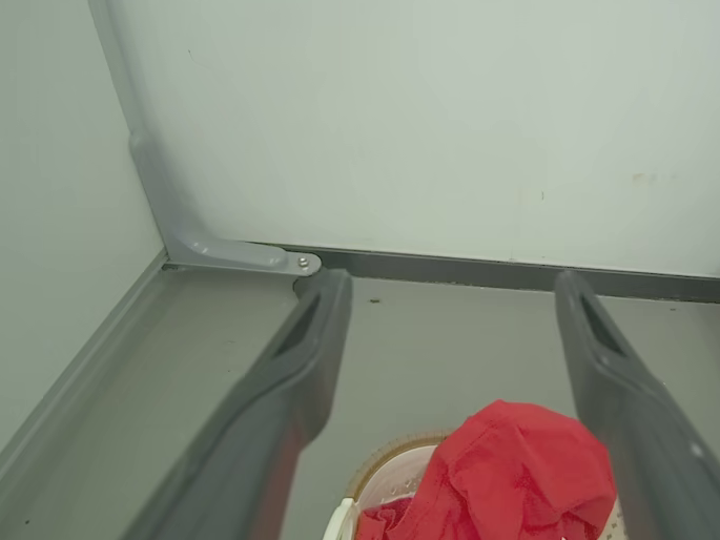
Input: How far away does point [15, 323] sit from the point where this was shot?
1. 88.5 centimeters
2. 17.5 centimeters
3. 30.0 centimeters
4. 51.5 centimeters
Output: 4
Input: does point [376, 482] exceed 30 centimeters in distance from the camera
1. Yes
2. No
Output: 1
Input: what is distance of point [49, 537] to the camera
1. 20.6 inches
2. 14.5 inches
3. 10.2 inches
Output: 1
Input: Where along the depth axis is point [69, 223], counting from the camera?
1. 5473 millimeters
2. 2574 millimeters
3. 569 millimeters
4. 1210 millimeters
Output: 3
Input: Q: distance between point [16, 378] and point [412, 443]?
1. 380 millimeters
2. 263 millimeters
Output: 1
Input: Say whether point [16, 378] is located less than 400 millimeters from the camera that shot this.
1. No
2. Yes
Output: 1
